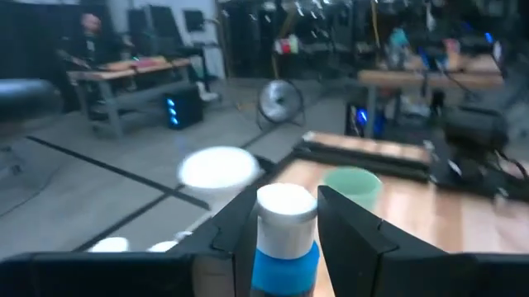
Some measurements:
1. TCP to the white cap at x=286, y=235, side/vertical/depth components? Use centimeters. Use a full sentence.
From the current fingertip position, the white cap at x=286, y=235 is reached by moving 0.2 cm left, 0.8 cm down and 1.3 cm back.
